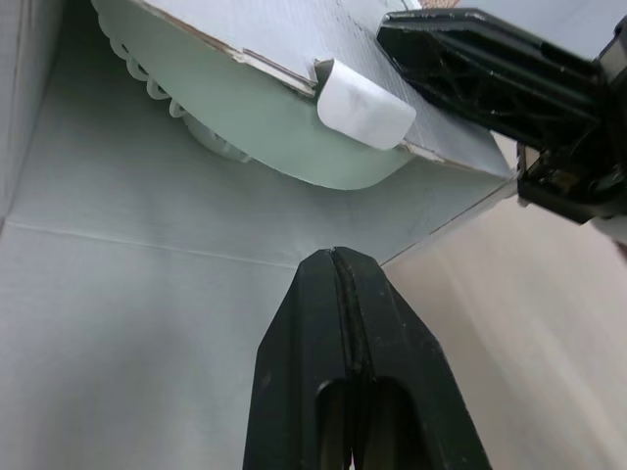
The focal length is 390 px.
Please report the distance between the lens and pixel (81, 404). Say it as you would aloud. four inches
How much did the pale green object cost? Can't tell from the photo.
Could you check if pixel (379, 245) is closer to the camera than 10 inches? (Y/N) Y
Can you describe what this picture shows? Black gripper jaws are in front of an open, pale box with a rounded, pale green object partly visible under its flap, and another black gripper is at the upper right.
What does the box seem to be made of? It seems to be made of cardboard.
